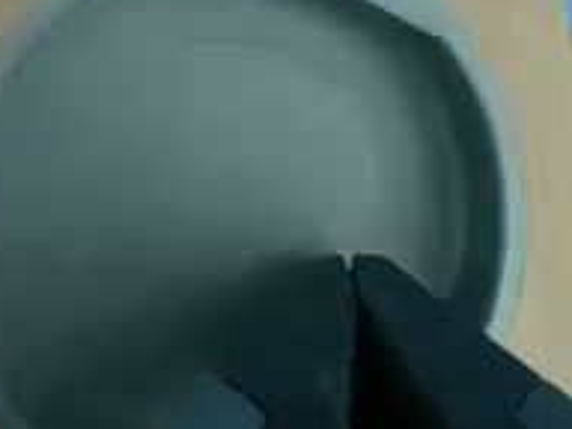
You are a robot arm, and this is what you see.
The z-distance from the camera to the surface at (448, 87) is twelve centimetres.
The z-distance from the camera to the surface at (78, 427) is eleven centimetres.
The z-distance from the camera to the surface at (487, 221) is thirteen centimetres.
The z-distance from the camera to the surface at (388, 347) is eight centimetres.
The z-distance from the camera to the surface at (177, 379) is eleven centimetres.
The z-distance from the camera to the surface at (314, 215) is twelve centimetres.
